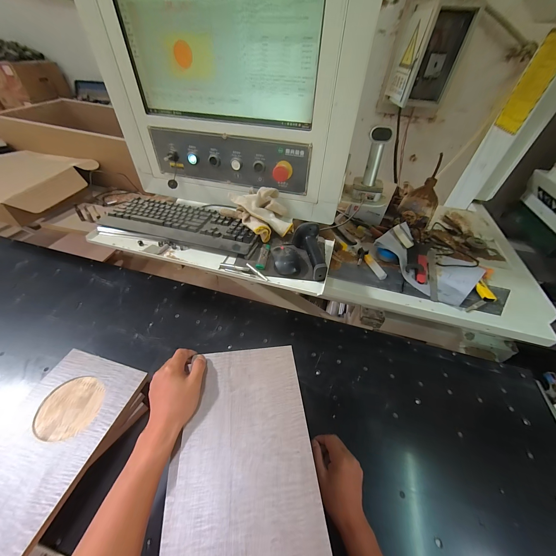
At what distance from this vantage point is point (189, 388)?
15.23 inches

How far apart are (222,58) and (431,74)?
6.754ft

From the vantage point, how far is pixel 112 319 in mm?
696

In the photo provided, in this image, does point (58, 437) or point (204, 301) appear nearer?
point (58, 437)

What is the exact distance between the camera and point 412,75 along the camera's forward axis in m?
1.449

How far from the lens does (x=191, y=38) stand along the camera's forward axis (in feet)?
1.611

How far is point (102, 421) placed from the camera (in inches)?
17.82

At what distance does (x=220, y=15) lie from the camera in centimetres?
45.2

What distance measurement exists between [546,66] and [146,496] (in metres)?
1.626

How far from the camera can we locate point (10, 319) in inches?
27.19

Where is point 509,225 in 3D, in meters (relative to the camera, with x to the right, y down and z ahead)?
(1.270, -0.289, 1.279)

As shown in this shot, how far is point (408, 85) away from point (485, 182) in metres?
0.933

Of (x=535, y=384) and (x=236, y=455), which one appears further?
(x=535, y=384)

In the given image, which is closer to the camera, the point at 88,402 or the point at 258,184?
the point at 88,402

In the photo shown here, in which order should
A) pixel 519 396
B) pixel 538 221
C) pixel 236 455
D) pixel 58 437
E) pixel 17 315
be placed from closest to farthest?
1. pixel 236 455
2. pixel 58 437
3. pixel 519 396
4. pixel 17 315
5. pixel 538 221

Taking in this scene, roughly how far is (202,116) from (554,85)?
46.00 inches

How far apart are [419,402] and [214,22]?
946mm

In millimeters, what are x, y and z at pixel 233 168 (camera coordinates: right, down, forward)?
(-119, -293, 626)

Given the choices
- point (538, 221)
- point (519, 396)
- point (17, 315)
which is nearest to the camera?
point (519, 396)

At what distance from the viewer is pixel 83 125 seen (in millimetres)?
1167

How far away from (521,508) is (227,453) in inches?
22.34

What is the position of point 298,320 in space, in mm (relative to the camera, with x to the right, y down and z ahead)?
(62, 132, 722)

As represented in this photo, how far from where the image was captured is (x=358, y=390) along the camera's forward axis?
58.2 centimetres
